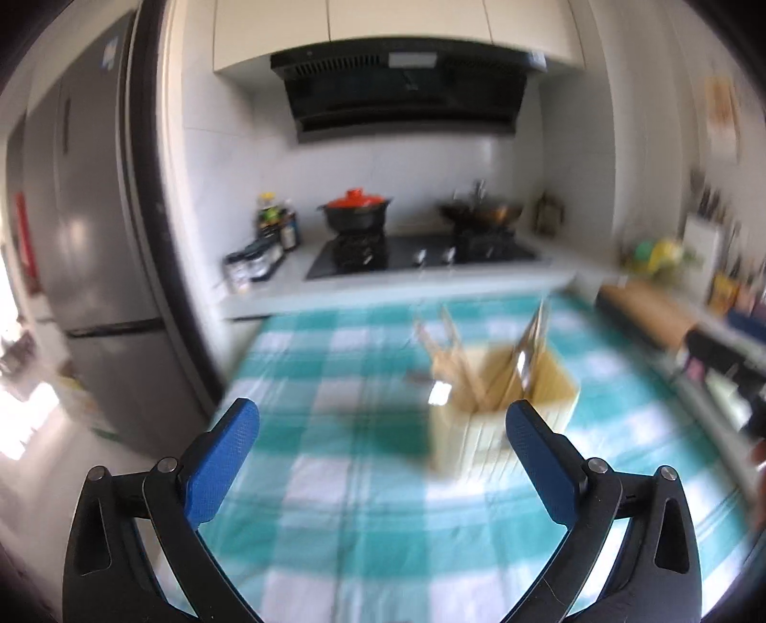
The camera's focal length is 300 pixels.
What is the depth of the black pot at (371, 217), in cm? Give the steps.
Real span ≈ 18.9 cm
Edges: (326, 220), (384, 215)
Span in pixels = √((384 − 326)² + (220 − 215)²) = 58 px
Distance from the camera = focal length × real span / span in pixels = 300 × 18.9 / 58 = 97.8 cm
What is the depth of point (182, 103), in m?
0.47
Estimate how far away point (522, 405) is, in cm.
9.9
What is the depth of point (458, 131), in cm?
98.2
